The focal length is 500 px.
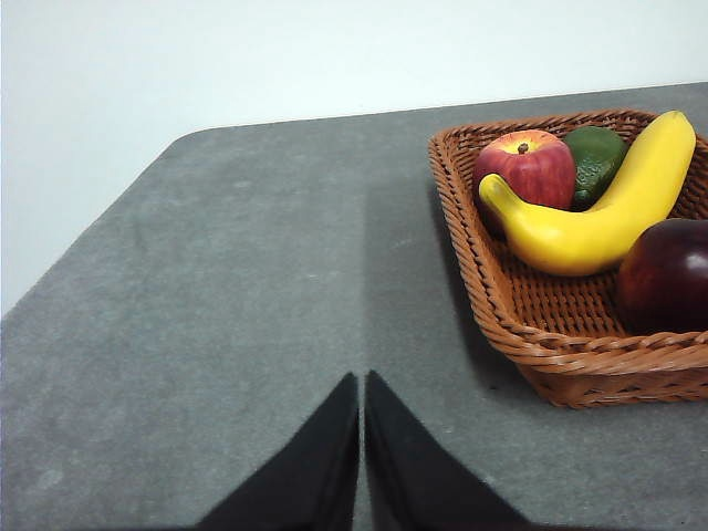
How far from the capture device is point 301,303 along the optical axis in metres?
0.345

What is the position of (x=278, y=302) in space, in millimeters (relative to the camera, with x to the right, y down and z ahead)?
(-58, 25, 349)

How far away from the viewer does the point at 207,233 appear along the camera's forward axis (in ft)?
1.456

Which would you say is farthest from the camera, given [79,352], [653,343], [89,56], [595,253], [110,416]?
[89,56]

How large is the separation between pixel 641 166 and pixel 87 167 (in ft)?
2.366

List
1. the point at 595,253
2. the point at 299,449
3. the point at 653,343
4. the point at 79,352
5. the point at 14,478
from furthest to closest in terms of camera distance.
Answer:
the point at 79,352, the point at 595,253, the point at 14,478, the point at 653,343, the point at 299,449

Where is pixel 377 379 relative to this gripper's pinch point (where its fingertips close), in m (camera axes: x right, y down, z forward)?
(0.003, -0.003, -0.004)

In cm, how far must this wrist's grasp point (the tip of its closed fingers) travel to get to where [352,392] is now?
1.5

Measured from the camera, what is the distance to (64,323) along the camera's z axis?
35.2 cm

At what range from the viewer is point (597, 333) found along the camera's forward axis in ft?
0.920

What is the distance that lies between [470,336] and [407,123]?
16.86 inches

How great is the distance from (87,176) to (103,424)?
1.938 feet

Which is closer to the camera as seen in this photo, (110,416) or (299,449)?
(299,449)

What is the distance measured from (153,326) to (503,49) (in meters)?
0.557

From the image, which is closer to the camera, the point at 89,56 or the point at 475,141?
the point at 475,141

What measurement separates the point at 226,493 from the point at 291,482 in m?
0.177

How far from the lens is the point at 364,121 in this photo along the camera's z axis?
2.261ft

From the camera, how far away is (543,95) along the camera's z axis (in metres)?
0.689

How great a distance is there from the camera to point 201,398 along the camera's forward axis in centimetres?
28.1

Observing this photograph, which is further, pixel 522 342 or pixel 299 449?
pixel 522 342

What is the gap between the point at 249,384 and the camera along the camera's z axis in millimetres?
286

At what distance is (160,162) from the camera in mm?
641

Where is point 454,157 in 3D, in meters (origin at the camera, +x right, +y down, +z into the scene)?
(0.074, -0.088, 0.406)

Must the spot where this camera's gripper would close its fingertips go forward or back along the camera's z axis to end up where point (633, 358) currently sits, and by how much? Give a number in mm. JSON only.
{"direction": "forward", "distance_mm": 76}

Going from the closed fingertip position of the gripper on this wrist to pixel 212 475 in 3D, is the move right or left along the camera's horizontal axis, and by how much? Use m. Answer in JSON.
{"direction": "left", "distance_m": 0.072}

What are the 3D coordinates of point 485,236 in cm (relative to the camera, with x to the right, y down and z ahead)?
(8.5, -2.1, 34.9)

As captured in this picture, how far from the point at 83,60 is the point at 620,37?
699 millimetres
